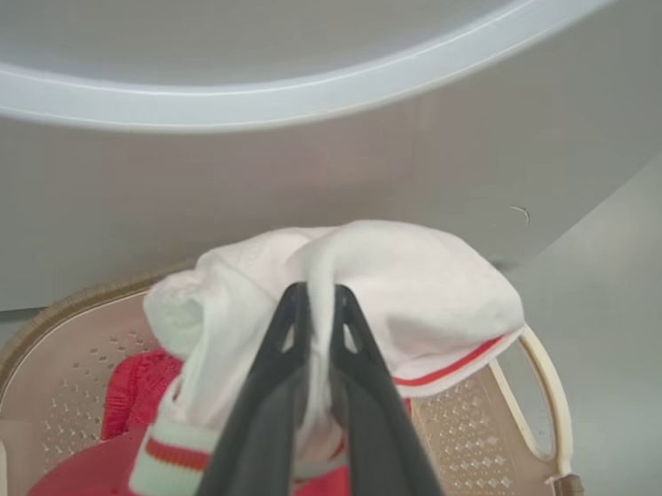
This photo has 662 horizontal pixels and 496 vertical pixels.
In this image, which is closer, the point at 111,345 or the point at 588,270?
the point at 111,345

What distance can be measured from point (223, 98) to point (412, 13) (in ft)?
0.287

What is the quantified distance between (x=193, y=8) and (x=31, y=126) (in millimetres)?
82

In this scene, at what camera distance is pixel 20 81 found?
0.163 meters

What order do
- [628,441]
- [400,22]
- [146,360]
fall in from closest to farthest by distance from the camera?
[400,22] < [146,360] < [628,441]

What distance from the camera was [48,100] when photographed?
0.168 m

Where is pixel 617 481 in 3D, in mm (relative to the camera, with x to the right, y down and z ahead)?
(231, 188, 351)

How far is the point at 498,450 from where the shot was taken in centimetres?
23.5

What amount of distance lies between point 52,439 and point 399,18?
0.282 m

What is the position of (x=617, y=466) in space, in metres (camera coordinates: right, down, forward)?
(0.234, 0.179, 0.356)

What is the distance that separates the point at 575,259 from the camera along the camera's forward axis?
455mm

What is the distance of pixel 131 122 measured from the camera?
17.9 centimetres

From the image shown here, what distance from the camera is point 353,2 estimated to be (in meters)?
0.165

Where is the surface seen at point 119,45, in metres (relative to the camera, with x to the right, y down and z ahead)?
(-0.083, -0.079, 0.163)

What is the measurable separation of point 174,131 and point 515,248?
0.319 meters

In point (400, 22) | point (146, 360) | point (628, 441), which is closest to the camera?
point (400, 22)

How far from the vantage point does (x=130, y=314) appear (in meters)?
0.249

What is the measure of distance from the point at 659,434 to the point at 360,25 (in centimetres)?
42.2

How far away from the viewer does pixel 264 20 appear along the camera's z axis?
0.543ft

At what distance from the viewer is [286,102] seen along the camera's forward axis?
0.190 meters

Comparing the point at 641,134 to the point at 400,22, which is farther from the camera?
the point at 641,134

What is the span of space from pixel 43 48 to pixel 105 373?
0.593 ft
